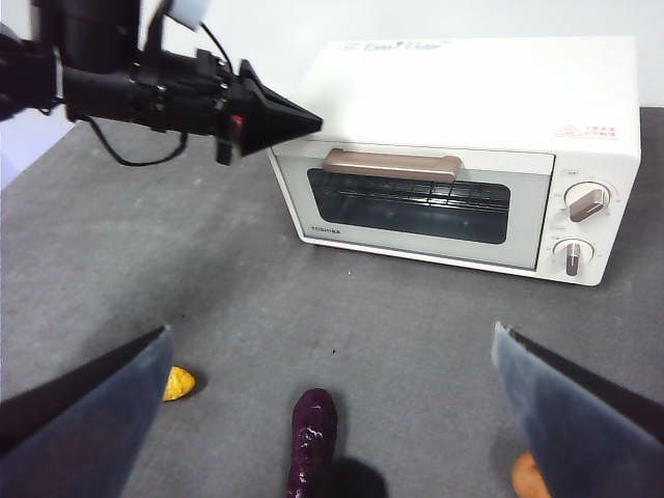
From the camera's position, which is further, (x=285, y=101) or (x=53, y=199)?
(x=53, y=199)

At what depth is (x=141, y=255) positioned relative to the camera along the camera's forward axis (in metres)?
0.707

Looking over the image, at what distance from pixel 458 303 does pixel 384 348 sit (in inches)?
4.07

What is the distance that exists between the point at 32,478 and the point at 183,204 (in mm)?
734

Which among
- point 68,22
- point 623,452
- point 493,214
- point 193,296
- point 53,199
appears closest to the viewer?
point 623,452

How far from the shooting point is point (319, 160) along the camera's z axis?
1.651 ft

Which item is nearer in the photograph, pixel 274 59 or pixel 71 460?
pixel 71 460

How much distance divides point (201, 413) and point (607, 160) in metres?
0.471

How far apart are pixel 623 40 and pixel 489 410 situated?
0.406 meters

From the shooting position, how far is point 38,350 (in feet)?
2.032

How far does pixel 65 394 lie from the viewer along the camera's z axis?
88 millimetres

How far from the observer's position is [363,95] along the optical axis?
20.25 inches

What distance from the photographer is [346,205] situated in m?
0.550

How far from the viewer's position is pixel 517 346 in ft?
0.394

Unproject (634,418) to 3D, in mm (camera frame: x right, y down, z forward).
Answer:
(53, 31, 84)

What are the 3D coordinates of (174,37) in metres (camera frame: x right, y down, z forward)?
(-0.328, -0.416, 0.931)

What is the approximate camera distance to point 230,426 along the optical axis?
1.646 feet

